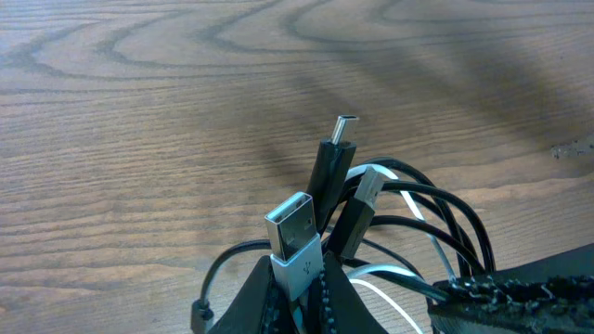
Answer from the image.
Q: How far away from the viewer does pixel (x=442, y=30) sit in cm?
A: From the look of it, pixel (x=442, y=30) is 35.9 centimeters from the camera.
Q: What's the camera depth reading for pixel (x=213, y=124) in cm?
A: Pixel (x=213, y=124) sits 31.1 centimeters from the camera.
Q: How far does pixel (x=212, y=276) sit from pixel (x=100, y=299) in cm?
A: The direct distance between pixel (x=100, y=299) and pixel (x=212, y=276) works out to 10.0 centimeters.
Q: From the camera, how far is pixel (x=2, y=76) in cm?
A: The range from the camera to pixel (x=2, y=76) is 31.2 centimeters.
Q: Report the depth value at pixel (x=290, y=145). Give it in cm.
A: Pixel (x=290, y=145) appears at a camera distance of 31.0 centimeters.
